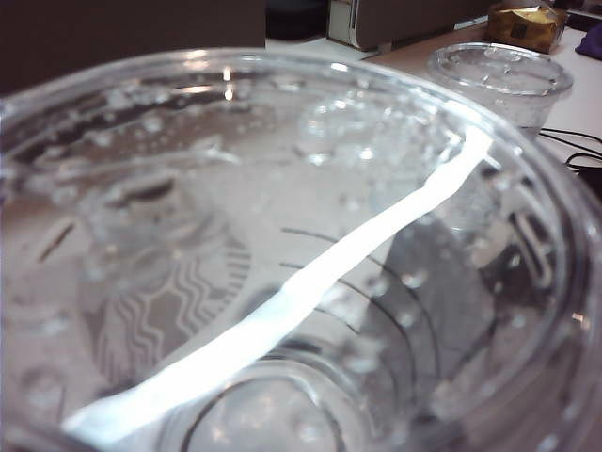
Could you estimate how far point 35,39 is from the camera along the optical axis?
0.38 meters

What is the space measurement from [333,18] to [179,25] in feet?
1.34

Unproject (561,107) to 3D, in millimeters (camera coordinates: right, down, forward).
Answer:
(380, -180, 647)

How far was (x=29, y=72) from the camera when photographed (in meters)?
0.39

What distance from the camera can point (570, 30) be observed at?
1.07 metres

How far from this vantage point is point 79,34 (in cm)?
40.2

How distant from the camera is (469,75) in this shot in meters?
0.29

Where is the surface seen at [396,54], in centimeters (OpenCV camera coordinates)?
(16.7, -33.1, 82.0)

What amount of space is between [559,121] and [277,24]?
1.730ft

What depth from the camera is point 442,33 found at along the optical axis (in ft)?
3.10

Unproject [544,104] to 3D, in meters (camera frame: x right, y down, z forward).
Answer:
(0.152, -0.079, 0.277)

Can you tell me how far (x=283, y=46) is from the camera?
81.2 cm

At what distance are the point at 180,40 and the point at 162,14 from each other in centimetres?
3.5

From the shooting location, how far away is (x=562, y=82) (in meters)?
0.29

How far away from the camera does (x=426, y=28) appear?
2.746 feet

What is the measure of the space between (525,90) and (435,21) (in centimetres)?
66.0

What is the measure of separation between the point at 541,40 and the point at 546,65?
2.129 feet
